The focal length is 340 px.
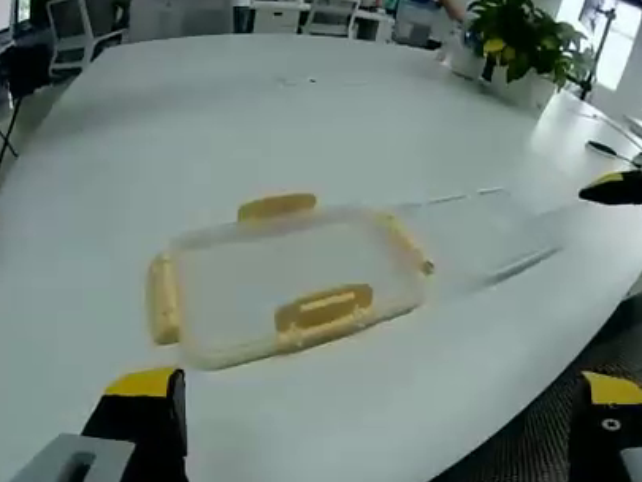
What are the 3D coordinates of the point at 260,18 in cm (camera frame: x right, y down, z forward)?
(-65.2, -201.4, 258.7)

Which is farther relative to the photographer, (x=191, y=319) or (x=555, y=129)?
(x=555, y=129)

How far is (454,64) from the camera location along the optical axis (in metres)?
0.92

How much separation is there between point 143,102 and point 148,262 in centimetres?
36.0

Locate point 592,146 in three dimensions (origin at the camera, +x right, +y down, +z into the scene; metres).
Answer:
(0.710, -0.249, 0.653)

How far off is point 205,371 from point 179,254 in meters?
0.10

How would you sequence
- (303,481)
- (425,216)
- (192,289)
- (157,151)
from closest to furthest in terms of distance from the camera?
(303,481) → (192,289) → (425,216) → (157,151)

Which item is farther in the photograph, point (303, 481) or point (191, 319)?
point (191, 319)

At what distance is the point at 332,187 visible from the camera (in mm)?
327

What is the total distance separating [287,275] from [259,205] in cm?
5.4

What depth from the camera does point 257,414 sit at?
164mm

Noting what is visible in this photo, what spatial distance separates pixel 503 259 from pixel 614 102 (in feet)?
19.24

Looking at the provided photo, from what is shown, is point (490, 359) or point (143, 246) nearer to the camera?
point (490, 359)

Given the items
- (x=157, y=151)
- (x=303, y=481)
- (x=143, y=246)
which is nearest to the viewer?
(x=303, y=481)

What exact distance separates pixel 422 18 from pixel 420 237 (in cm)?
320.7

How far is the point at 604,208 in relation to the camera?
39.4cm

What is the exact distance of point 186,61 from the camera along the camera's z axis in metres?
0.65

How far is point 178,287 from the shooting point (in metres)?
0.22

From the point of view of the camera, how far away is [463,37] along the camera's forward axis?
85.0 cm

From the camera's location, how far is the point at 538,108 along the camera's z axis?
0.71m

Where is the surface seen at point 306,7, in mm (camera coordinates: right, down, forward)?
(-240, -2218, 2673)

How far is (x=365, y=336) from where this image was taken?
0.21 meters

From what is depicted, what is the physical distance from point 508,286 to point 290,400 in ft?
0.65
